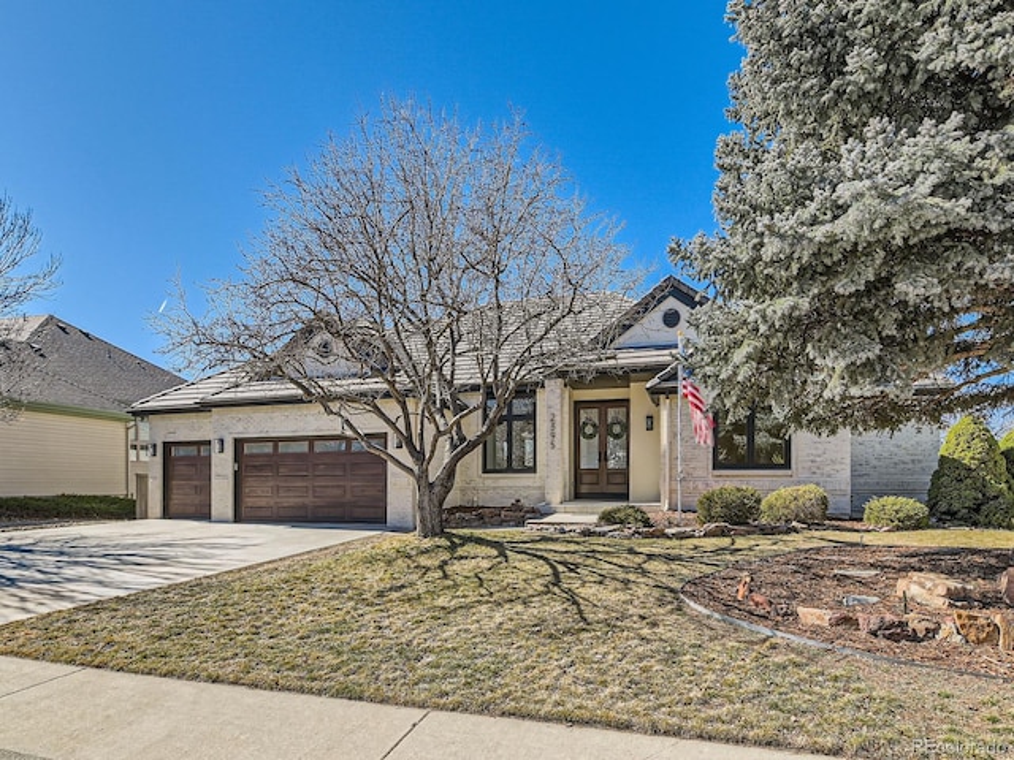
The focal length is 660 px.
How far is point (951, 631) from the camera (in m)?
5.098
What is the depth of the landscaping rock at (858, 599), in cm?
627.7
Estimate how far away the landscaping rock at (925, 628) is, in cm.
520.5
